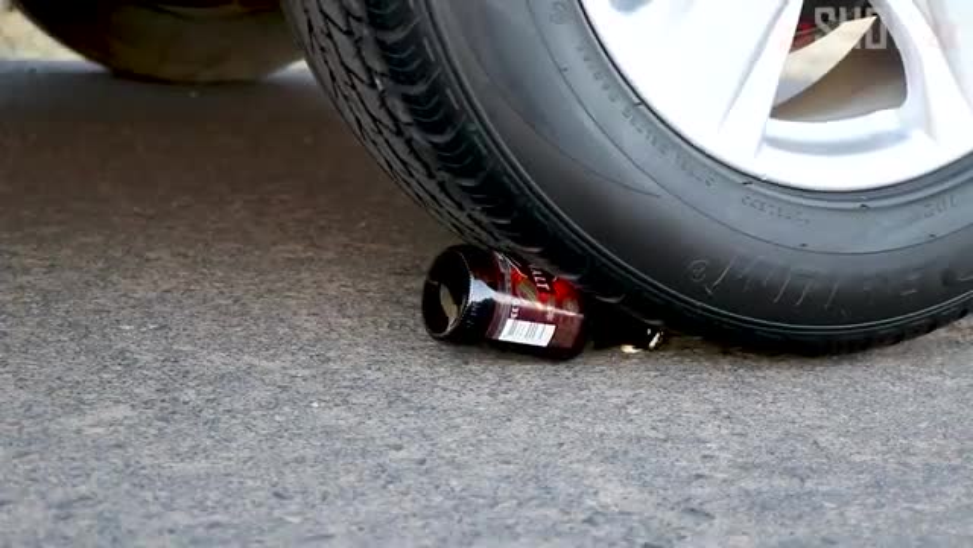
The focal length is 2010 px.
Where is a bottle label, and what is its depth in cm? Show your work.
Position in the image: (534, 308)
Edges: (494, 256), (576, 340)
Size in the image = sqrt((576 - 494)**2 + (340 - 256)**2) = 117 px
True size ~ 7.4 cm
Depth = focal length * true size / size in the image = 2010 * 7.4 / 117 = 127.1 cm
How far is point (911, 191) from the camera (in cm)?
128.9
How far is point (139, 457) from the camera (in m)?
1.104
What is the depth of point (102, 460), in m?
1.098
